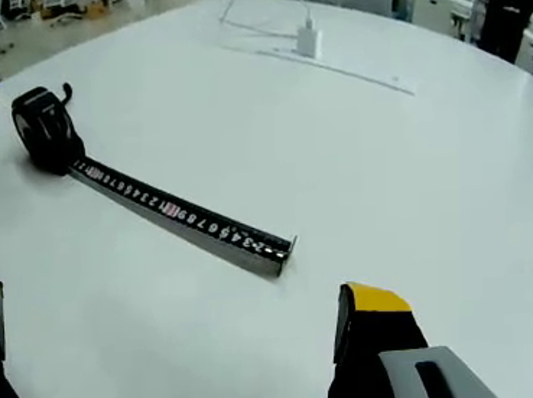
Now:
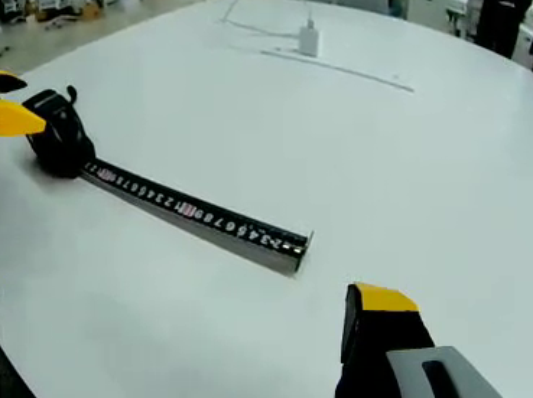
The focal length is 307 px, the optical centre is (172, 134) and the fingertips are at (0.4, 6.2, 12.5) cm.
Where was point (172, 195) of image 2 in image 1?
[157, 195]
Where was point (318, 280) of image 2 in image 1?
[302, 284]
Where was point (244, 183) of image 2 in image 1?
[231, 185]
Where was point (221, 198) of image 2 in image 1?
[207, 199]
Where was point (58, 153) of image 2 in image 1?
[48, 150]
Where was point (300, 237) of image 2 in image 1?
[283, 241]
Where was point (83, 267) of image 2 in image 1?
[67, 264]
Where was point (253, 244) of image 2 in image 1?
[235, 247]
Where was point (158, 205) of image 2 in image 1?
[142, 204]
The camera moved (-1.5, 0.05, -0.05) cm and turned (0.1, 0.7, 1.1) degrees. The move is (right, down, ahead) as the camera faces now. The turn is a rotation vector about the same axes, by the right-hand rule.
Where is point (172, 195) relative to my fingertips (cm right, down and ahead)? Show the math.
Match in image 1: (157, 195)
Lens distortion: small
With the camera's turn undone = (157, 195) rotated by (-0.1, -0.7, -1.1) degrees = (154, 196)
Shift in x = 154 - 172 = -18 px
Pixels from centre = 154 - 172 = -18 px
Depth = (focal length × move right - pixels from centre × move ahead) / shift = (307 × (-1.5) - (-18) × (-0.05)) / (-18) = (-460.5 - 0.9) / (-18) = -461.4 / (-18) = 25.6 cm
Right of the camera = (x - centre x) × depth / focal length = (172 - 172) × 25.6 / 307 = 0.0 cm
Down from the camera = (y - centre y) × depth / focal length = (195 - 134) × 25.6 / 307 = 5.1 cm
From the fingertips = (right, down, depth) - fingertips = (0.0, 5.1, 25.6) - (0.4, 6.2, 12.5) = (-0.4, -1.1, 13.1) cm
Between the fingers? no
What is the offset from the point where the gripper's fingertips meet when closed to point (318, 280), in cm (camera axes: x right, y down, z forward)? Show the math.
Match in image 1: (302, 284)
Lens distortion: too large to triangulate
Depth by eye ≈ 18.8 cm
Right of the camera ≈ 10.7 cm
Down from the camera ≈ 10.7 cm
From the fingertips = (right, down, depth) - fingertips = (10.7, 10.7, 18.8) - (0.4, 6.2, 12.5) = (10.3, 4.5, 6.3) cm
Between the fingers? no
